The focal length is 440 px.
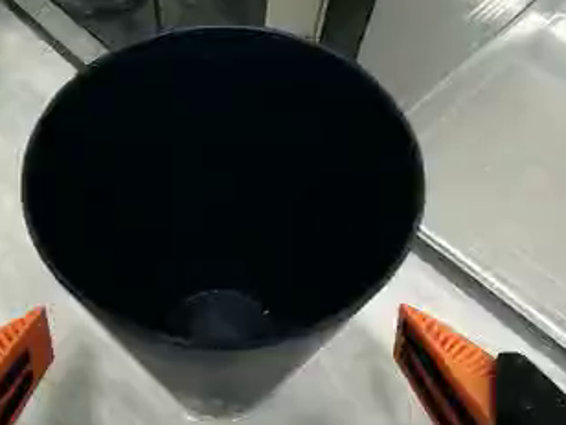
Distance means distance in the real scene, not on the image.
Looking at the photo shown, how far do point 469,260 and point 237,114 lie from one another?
0.557ft

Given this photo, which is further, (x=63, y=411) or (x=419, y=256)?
(x=419, y=256)

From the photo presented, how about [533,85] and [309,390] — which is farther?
[533,85]

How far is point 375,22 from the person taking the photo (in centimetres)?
16.2

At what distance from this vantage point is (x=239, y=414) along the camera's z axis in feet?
0.697

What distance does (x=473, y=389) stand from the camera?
0.135 m

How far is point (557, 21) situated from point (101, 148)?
0.403m

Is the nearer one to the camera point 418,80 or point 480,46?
point 418,80

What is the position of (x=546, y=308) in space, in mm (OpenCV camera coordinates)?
(141, 52, 257)

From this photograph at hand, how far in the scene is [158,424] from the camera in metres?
0.208

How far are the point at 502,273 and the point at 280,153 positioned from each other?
0.177m

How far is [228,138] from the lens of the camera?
0.493 ft

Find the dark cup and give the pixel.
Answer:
(236, 356)

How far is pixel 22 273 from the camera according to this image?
0.237 meters

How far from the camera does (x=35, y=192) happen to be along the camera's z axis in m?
0.091

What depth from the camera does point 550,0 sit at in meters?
0.379

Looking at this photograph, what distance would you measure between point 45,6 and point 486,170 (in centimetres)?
31.2

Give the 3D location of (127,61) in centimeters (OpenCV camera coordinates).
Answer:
(-4.2, -4.1, 11.3)
